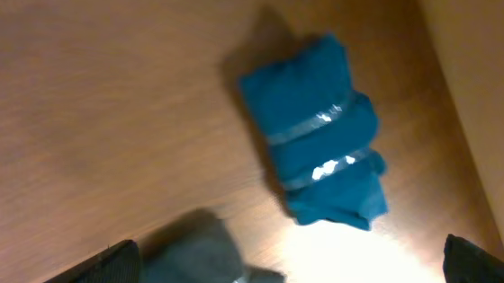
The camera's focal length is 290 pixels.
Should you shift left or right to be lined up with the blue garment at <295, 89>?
right
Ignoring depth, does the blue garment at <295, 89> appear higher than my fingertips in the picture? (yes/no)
yes
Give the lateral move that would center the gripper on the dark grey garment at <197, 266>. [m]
0.091 metres to the left
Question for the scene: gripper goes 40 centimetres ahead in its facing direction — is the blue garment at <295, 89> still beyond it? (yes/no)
no
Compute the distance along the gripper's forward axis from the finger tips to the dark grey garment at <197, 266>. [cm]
about 16.4 centimetres
